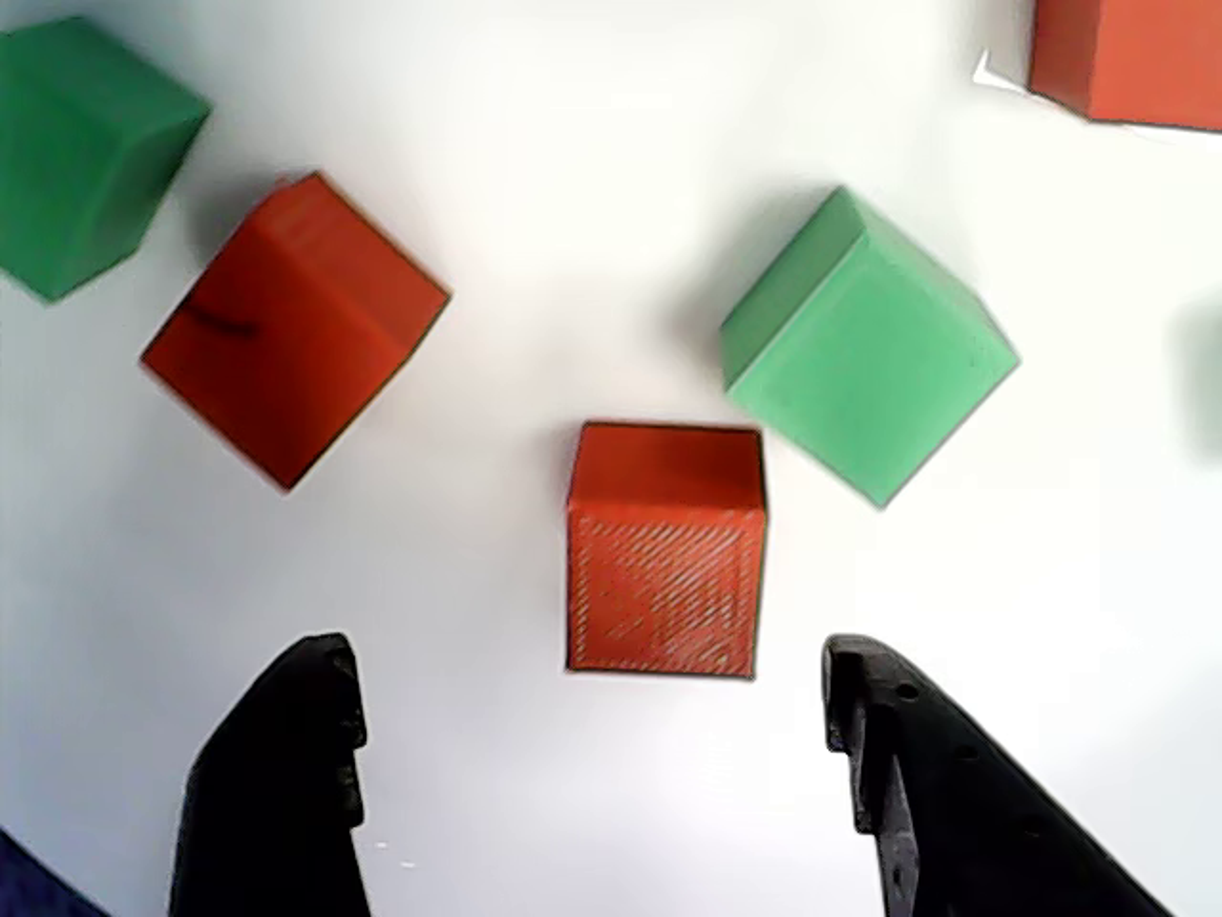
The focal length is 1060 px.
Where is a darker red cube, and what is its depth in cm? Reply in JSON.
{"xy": [669, 507], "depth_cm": 10.9}
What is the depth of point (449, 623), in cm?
13.2
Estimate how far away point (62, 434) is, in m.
0.12
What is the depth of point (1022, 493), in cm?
12.3
